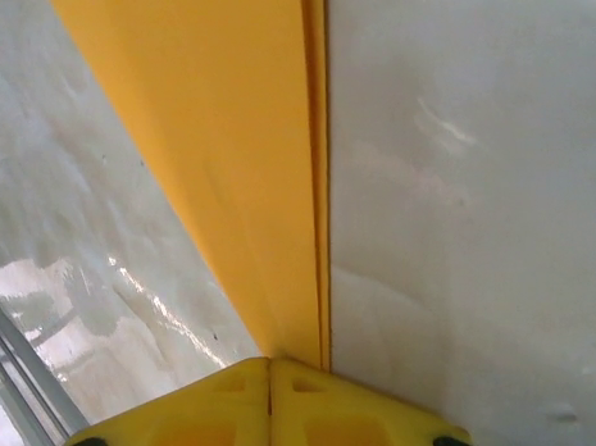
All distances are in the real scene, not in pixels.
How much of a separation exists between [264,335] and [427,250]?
0.040 meters

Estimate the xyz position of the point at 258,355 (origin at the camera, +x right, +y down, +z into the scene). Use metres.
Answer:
(-0.008, 0.025, 0.098)

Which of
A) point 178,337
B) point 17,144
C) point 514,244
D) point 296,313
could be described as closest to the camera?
point 514,244

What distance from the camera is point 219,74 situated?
78 millimetres

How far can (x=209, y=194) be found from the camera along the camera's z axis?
91mm

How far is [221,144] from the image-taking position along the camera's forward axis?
84mm

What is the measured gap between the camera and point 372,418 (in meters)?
0.072

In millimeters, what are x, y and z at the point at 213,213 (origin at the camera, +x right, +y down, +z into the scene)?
(-16, -2, 92)

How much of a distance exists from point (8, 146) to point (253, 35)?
124mm

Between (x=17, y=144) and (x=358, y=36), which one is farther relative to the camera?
(x=17, y=144)

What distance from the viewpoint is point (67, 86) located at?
11.7 cm

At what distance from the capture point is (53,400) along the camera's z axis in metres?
0.218

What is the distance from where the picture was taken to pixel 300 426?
0.226ft

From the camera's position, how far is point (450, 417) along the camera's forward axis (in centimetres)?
7.1

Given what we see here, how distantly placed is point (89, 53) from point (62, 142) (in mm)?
33

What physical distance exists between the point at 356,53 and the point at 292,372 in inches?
2.04

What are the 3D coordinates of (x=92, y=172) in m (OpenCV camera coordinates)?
(-0.051, -0.013, 0.122)

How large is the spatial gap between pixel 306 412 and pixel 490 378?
0.025 m

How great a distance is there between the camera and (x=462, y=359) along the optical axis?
67 millimetres

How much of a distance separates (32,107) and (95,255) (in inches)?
1.78

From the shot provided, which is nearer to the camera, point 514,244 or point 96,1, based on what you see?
point 514,244

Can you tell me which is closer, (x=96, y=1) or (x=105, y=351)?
(x=96, y=1)

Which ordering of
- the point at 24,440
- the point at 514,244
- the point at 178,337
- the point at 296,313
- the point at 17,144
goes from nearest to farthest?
the point at 514,244 < the point at 296,313 < the point at 178,337 < the point at 17,144 < the point at 24,440
